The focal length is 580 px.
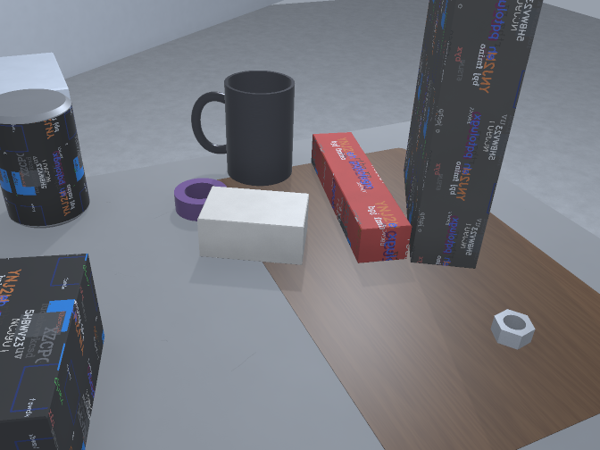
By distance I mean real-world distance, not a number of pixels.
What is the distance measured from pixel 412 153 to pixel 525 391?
26.3cm

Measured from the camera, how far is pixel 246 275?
19.31 inches

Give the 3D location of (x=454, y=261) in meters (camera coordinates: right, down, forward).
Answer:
(0.134, 0.031, 0.506)

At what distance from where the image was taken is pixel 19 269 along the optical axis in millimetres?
365

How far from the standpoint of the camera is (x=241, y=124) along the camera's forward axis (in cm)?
58.4

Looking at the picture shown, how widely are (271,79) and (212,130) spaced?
2278 millimetres

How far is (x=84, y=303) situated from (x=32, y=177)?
0.19 m

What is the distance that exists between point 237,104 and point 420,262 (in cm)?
23.5

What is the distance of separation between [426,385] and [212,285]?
187mm

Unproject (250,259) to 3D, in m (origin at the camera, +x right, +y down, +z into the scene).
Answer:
(-0.043, 0.030, 0.505)

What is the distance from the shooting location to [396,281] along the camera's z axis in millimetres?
490

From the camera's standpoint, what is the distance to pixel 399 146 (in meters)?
0.71

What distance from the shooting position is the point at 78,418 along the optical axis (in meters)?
0.33

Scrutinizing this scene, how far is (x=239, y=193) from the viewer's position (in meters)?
0.53

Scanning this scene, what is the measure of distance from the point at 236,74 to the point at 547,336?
390 millimetres

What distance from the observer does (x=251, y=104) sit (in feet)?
1.87

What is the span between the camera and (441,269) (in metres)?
0.51

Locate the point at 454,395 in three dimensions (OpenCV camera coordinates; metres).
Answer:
(0.103, 0.114, 0.389)
